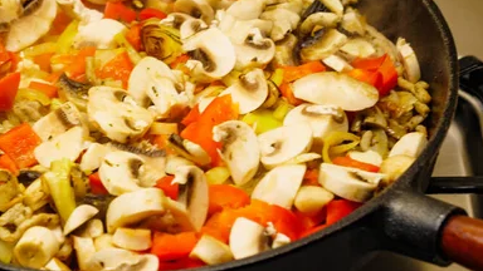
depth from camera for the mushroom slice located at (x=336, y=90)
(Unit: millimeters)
556
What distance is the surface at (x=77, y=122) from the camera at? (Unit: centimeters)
56
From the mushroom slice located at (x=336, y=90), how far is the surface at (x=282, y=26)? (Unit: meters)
0.05
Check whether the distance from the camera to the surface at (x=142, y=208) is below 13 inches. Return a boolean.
false
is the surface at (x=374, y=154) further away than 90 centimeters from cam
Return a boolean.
false
